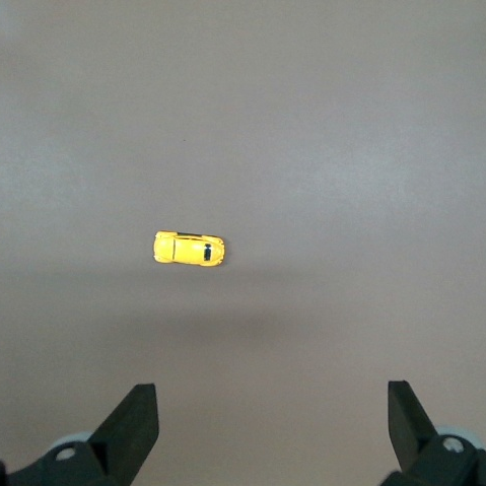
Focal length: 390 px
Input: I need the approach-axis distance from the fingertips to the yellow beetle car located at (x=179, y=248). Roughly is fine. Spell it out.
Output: Forty-one centimetres.
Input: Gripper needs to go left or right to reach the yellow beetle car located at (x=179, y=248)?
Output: Left.
